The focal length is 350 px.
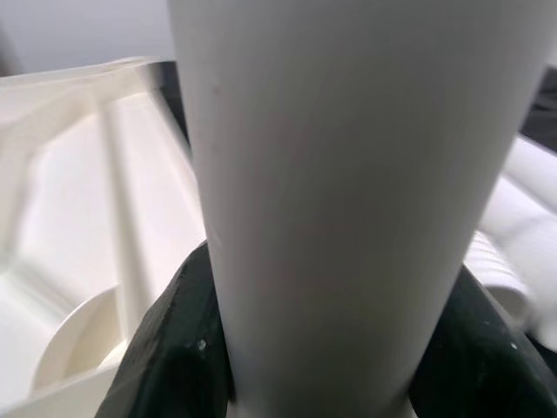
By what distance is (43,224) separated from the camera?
0.659ft

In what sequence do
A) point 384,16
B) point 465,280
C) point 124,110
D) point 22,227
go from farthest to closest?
point 124,110 > point 22,227 > point 465,280 > point 384,16

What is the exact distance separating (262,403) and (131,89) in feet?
1.348

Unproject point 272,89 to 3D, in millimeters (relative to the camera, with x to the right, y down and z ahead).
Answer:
(0, -14, 44)

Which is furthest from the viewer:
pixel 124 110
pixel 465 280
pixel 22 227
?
pixel 124 110

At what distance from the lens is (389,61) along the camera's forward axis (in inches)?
1.62

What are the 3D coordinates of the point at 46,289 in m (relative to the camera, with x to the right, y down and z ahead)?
(-0.106, 0.040, 0.161)

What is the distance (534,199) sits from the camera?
0.510ft

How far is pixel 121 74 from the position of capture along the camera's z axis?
0.405 meters

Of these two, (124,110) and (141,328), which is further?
(124,110)

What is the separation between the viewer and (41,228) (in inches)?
7.78

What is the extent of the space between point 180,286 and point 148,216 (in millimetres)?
140

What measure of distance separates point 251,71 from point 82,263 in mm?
165

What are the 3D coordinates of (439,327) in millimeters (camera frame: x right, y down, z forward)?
(27, 20, 57)

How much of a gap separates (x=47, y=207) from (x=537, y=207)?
26.2cm

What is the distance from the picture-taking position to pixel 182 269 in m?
0.066

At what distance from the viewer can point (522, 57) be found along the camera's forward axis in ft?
0.142

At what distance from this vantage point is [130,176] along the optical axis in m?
0.227

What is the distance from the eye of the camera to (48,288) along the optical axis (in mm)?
161

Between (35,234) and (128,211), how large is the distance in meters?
0.051

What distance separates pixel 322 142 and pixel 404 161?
11 mm

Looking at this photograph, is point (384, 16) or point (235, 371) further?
point (235, 371)
